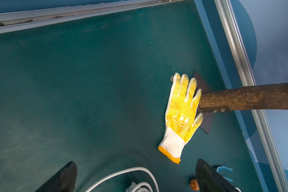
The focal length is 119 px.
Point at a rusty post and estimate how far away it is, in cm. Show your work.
Position in the image: (252, 96)
Endpoints: (252, 86), (253, 109)
Size in pixels = √((253 - 252)² + (109 - 86)²) = 23 px
True size ≈ 5.0 cm
Depth = focal length · true size / size in pixels = 119 · 5.0 / 23 = 25.9 cm
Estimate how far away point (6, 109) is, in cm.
16.0
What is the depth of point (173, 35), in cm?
35.1
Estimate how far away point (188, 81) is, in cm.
36.2
